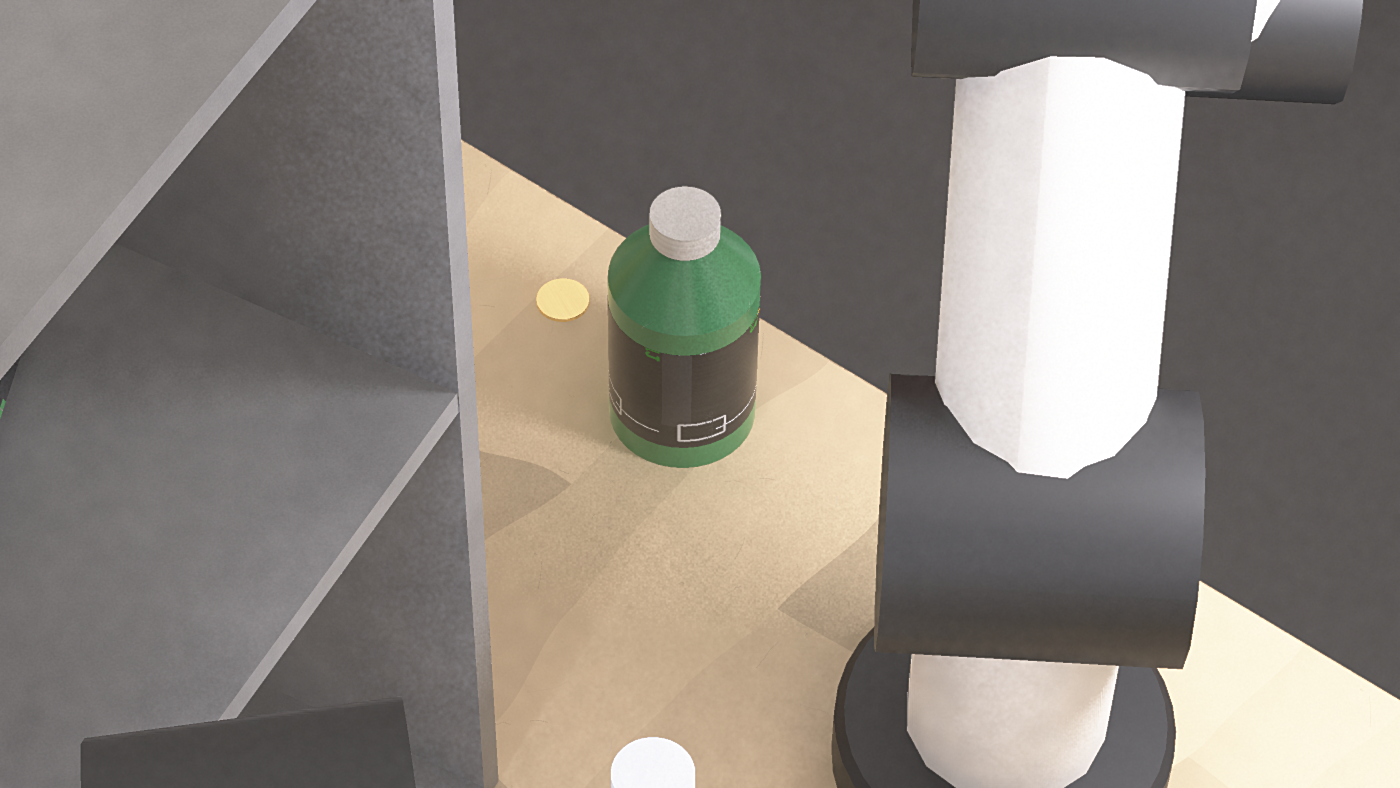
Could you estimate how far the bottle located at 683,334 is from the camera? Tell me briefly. Approximately 5 ft.
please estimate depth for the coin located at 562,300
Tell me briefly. I'd estimate 5 ft.
